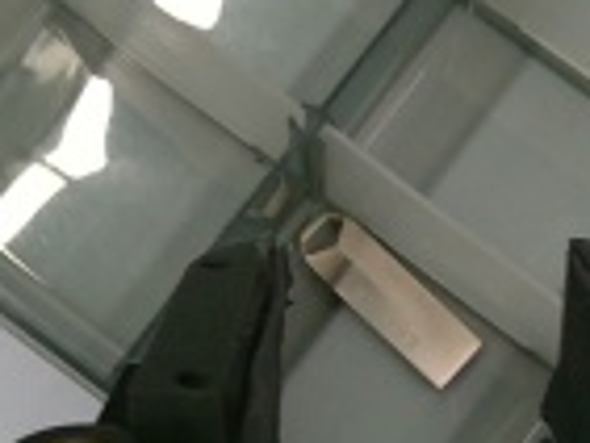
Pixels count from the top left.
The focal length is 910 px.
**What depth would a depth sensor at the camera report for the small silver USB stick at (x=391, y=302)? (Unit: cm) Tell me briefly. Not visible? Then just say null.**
About 16.8 cm from the camera.

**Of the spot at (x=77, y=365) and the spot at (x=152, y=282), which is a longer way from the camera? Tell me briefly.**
The spot at (x=152, y=282), I'd say.

